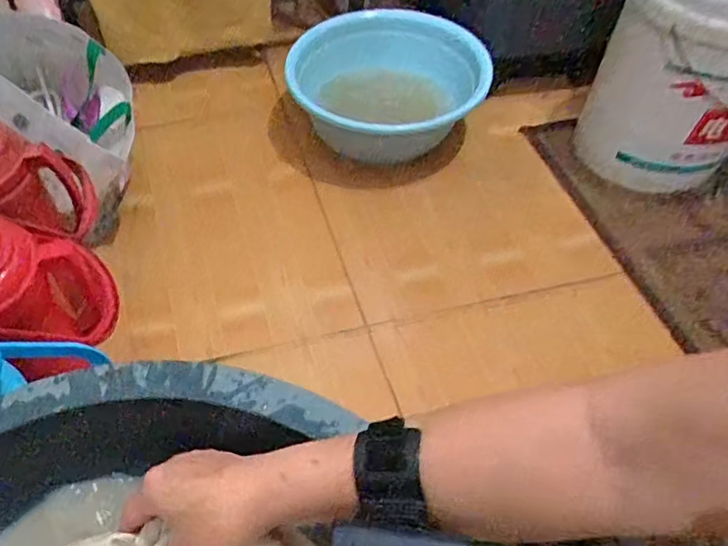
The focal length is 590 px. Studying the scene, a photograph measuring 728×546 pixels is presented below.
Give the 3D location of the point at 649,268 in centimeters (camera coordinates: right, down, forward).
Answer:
(46.0, 0.1, 107.6)

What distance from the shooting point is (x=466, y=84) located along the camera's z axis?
1153 millimetres

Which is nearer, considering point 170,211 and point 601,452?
point 601,452

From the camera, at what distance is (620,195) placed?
3.844 ft

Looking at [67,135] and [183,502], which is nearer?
[183,502]

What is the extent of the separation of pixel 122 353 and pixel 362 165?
1.878 feet

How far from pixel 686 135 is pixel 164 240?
867 millimetres

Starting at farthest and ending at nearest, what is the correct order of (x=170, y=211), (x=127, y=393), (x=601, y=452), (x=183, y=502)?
(x=170, y=211) → (x=127, y=393) → (x=183, y=502) → (x=601, y=452)

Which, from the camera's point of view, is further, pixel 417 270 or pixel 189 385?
pixel 417 270

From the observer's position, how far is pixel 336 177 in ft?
3.807

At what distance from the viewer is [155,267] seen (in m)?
0.969

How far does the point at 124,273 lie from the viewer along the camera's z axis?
94.3 centimetres

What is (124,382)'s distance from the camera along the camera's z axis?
0.402 meters

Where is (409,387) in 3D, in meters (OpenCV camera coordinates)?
(0.064, 0.176, 0.899)

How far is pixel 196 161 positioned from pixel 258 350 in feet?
1.378

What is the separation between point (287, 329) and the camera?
3.020 ft

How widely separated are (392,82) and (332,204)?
0.244 metres

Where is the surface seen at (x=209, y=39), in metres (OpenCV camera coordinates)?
(-0.342, -0.498, 1.318)

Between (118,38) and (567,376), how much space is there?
3.718 feet

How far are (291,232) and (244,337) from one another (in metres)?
0.230

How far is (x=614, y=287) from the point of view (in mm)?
1039

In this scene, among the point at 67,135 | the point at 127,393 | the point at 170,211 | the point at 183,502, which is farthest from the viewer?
the point at 170,211

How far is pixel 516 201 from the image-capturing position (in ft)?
3.761
